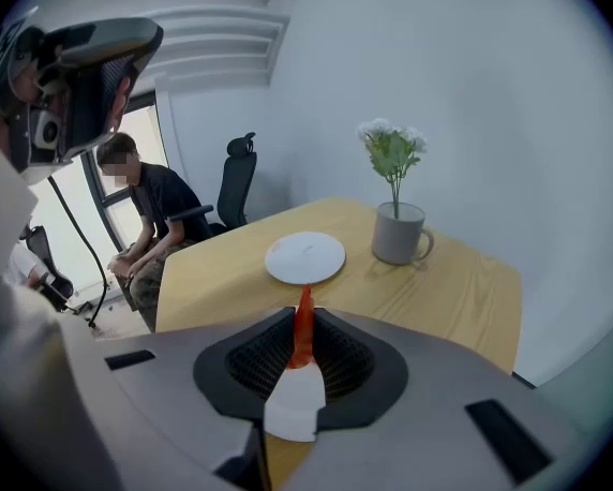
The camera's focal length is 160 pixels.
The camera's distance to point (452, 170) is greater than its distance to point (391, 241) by 0.186 m.
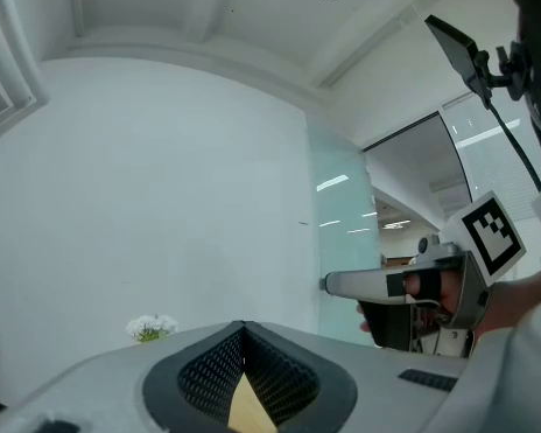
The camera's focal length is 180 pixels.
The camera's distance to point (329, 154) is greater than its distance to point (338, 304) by 0.340 m.
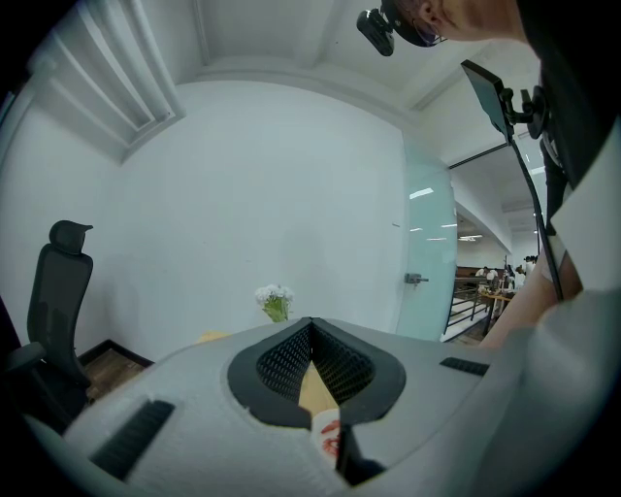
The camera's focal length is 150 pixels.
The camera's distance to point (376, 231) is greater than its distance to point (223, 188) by 0.235 m.
